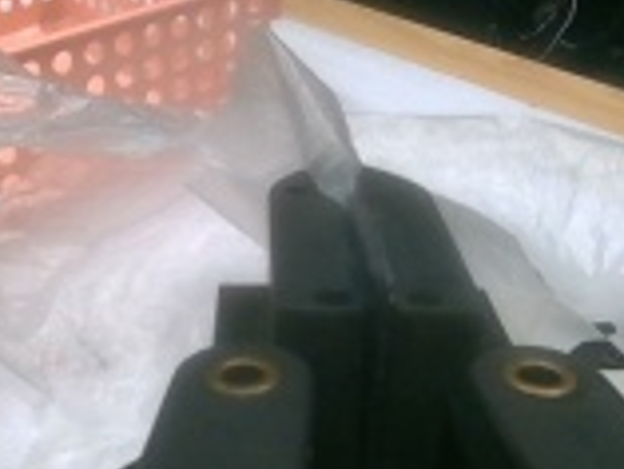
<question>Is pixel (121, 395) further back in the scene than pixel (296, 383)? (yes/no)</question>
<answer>Yes</answer>
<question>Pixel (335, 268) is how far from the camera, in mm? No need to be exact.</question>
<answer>Roughly 89 millimeters from the viewpoint.</answer>
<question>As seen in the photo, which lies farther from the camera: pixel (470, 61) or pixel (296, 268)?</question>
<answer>Pixel (470, 61), I'd say.</answer>
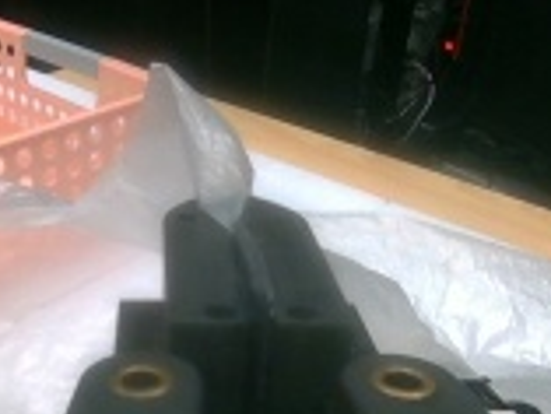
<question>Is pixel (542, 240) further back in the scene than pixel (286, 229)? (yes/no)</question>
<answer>Yes</answer>
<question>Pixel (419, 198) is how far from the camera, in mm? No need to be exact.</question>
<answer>Roughly 532 millimeters from the viewpoint.</answer>
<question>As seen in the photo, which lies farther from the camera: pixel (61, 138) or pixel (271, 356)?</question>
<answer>Pixel (61, 138), I'd say.</answer>
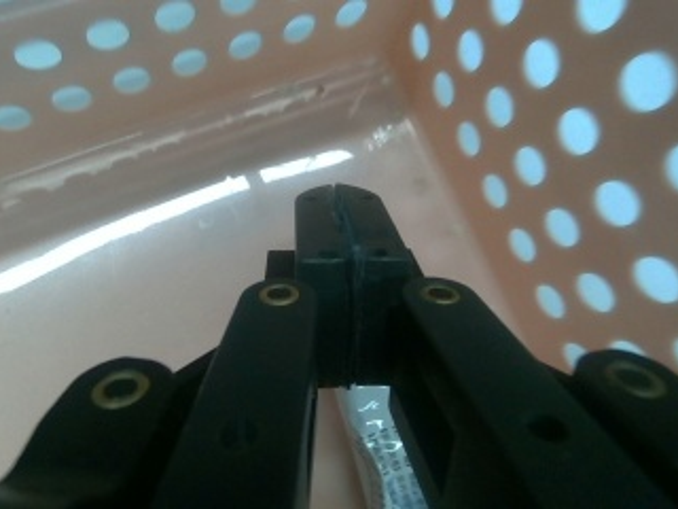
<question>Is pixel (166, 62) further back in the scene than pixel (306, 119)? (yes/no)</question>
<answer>No</answer>
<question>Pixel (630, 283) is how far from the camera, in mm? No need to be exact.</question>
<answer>Roughly 91 millimeters from the viewpoint.</answer>
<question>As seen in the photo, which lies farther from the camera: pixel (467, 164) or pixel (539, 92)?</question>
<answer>Pixel (467, 164), I'd say.</answer>
